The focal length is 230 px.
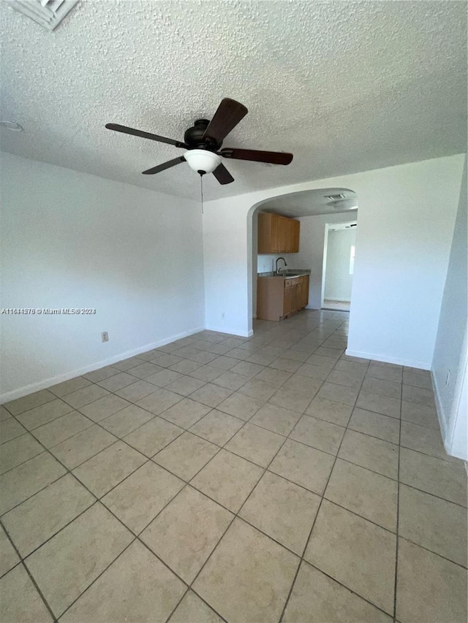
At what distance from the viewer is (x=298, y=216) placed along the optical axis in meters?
5.83

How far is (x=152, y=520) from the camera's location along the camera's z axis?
123 centimetres

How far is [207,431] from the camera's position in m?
1.87

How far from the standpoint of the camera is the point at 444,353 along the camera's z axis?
2.14m

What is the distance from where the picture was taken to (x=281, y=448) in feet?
5.54

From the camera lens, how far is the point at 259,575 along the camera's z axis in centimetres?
101

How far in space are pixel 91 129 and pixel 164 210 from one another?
173 centimetres

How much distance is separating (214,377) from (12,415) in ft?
6.09

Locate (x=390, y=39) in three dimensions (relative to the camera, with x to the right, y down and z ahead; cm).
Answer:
(72, -126, 108)

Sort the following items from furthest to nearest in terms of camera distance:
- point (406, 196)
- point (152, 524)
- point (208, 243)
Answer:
point (208, 243), point (406, 196), point (152, 524)

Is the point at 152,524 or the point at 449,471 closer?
the point at 152,524

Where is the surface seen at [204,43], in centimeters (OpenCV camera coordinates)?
(-14, -125, 109)

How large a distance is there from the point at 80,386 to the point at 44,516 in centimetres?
148

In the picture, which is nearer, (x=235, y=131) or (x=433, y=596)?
(x=433, y=596)

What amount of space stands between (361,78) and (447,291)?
214cm

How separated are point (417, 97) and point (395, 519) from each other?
2428mm

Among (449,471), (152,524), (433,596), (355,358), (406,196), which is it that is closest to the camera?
(433,596)

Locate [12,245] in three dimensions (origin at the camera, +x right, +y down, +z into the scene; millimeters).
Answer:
(-2081, -624, 2203)

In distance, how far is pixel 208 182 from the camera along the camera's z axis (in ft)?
9.84

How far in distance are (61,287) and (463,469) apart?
3744 mm

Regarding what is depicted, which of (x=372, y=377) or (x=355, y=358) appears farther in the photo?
(x=355, y=358)

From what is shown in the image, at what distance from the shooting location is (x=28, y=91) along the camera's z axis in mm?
1380

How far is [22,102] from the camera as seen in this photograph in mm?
1470
